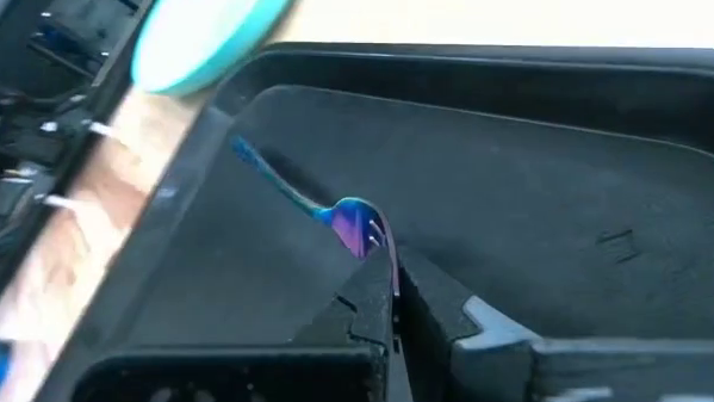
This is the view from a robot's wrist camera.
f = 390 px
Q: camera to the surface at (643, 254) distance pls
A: 12.3 centimeters
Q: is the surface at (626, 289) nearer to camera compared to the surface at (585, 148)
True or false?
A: true
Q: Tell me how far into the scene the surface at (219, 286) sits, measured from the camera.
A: 23.9 centimeters
